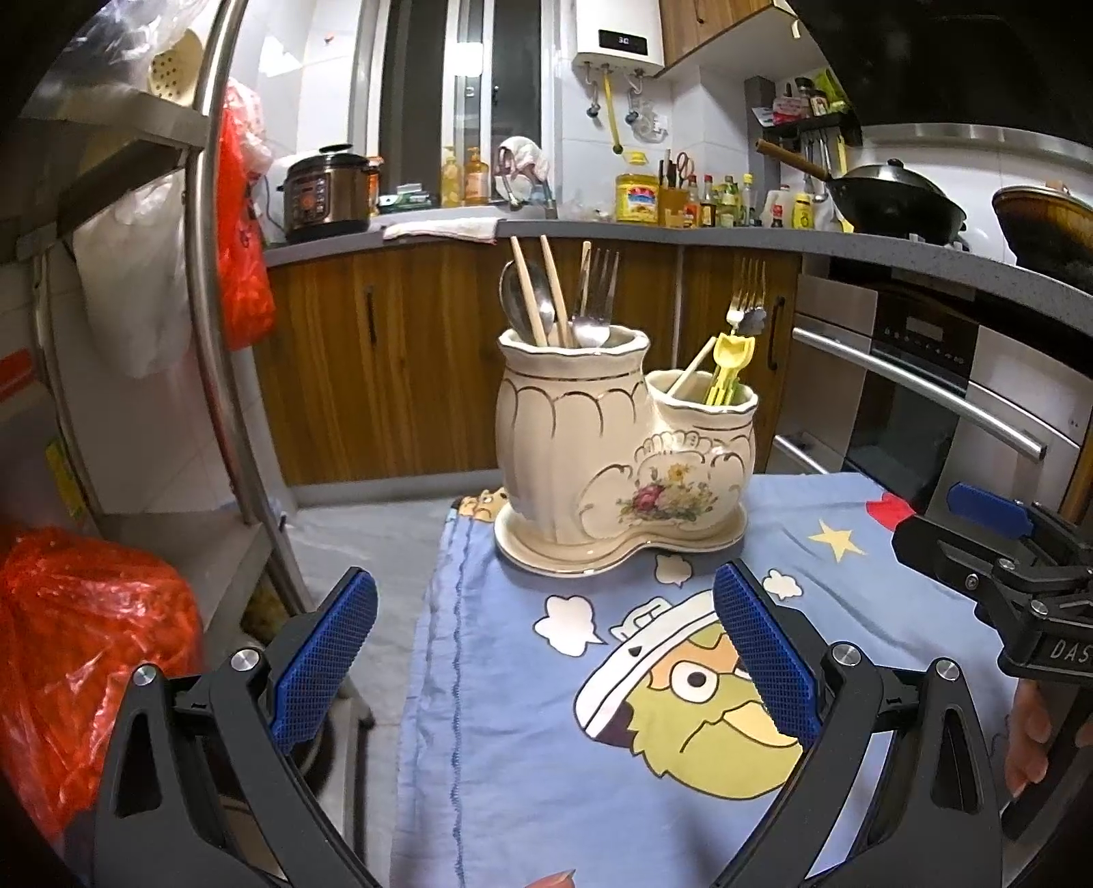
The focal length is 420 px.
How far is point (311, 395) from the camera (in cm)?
102.9
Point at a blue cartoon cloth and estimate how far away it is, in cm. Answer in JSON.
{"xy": [586, 726], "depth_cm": 17.4}
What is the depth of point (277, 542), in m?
0.405
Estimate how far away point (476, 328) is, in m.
1.050
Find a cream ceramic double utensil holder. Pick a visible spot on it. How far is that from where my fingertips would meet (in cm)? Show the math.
Where the fingertips would meet: pixel (546, 561), depth ≈ 13.1 cm
Cream ceramic double utensil holder: pixel (613, 466), depth ≈ 22.1 cm
Forward = object depth - fingertip depth = 22.1 - 13.1 = 9.0 cm
Right of the fingertips ≈ 3.5 cm
Down from the fingertips ≈ -2.7 cm
Straight-line distance = sqrt(forward^2 + right^2 + down^2) = sqrt(9.0^2 + 3.5^2 + (-2.7)^2) = 10.0 cm
